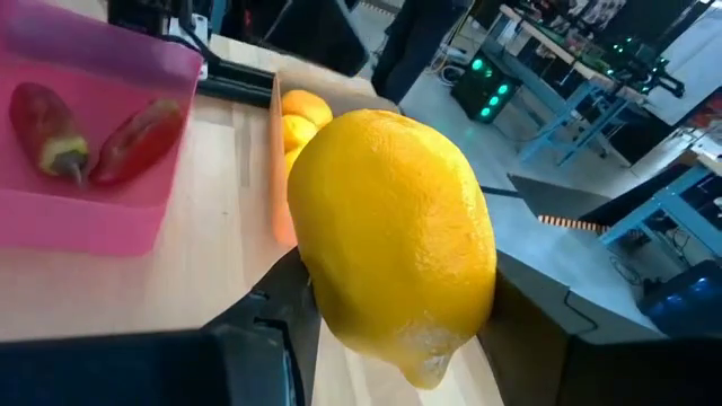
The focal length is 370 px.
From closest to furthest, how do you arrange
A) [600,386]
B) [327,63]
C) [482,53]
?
[600,386], [327,63], [482,53]

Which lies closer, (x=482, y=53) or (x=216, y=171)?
(x=216, y=171)

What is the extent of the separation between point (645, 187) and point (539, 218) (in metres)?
0.87

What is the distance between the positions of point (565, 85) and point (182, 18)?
11.788ft

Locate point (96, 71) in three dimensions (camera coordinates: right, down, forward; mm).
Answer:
(-301, -148, 416)

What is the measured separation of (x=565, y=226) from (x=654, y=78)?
1672 mm

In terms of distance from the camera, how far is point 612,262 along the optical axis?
2554 mm

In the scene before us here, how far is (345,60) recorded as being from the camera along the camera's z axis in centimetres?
14.3

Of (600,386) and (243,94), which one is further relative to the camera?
(243,94)

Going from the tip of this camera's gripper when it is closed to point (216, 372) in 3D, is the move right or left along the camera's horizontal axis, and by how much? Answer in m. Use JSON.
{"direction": "left", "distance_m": 0.026}

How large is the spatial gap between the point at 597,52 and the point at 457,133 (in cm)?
150.3

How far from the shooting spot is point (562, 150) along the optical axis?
3.69 metres

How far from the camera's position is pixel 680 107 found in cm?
380.7

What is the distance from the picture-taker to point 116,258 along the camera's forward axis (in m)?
0.29

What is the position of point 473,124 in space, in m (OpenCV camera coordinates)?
(1.028, -0.692, 3.314)

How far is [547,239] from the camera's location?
2.40 m

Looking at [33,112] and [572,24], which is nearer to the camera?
[33,112]

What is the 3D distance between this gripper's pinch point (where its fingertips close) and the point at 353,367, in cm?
23.7

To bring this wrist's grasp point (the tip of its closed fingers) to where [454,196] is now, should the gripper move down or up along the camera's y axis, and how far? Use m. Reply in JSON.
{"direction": "up", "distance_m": 0.019}

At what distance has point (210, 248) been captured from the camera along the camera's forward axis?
33.1 cm

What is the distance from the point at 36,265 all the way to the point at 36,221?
38 mm

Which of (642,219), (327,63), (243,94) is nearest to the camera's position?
(327,63)

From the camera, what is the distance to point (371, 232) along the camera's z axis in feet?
0.26

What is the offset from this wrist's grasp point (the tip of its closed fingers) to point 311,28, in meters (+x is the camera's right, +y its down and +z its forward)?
(-0.030, -0.090, 0.042)

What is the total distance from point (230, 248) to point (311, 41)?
24.1 cm

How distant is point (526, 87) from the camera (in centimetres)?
345.9

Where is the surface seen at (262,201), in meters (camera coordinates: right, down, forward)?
(-0.105, 0.000, 0.398)
